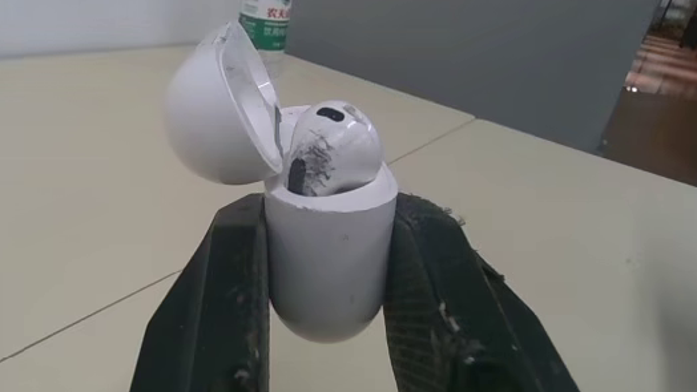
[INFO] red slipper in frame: no
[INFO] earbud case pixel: [326, 273]
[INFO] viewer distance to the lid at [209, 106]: 7.3 centimetres
